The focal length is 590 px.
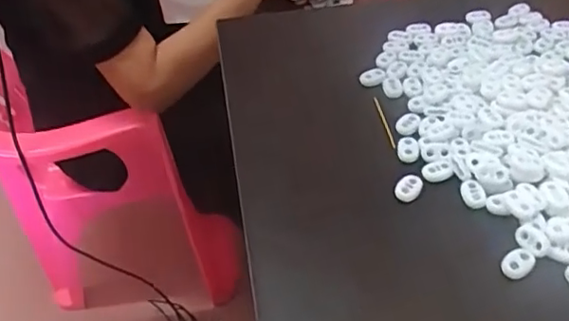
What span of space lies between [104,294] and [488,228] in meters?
1.022

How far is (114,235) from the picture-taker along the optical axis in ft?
3.643

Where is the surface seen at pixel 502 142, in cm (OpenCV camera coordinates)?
(15.5, -1.3, 42.0)

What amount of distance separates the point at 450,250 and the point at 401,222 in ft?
0.121

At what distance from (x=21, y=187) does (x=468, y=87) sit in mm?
878

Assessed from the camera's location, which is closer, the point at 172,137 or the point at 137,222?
the point at 172,137

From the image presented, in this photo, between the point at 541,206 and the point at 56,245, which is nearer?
the point at 541,206

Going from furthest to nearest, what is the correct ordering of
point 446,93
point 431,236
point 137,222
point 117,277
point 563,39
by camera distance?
point 117,277 → point 137,222 → point 563,39 → point 446,93 → point 431,236

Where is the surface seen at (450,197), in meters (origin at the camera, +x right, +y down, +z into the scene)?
(0.113, 0.025, 0.401)

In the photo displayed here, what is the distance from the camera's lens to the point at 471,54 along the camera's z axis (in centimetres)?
49.7

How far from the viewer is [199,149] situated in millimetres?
944

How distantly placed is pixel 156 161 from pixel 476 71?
60.1 cm

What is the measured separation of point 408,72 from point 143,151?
0.549m

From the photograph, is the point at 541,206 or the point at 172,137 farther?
the point at 172,137

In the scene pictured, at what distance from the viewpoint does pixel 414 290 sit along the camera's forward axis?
0.358 m

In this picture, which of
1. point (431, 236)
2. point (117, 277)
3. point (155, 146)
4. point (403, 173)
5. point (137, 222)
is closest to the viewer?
point (431, 236)

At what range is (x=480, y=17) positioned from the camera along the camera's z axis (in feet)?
1.794

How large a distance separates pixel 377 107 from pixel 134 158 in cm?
57.6

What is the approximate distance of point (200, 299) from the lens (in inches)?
46.35

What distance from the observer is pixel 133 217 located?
3.501 ft

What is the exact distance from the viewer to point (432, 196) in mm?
405

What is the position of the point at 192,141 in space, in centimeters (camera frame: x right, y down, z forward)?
(-14.6, -2.9, 93.1)

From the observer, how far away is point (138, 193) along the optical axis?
1.024m
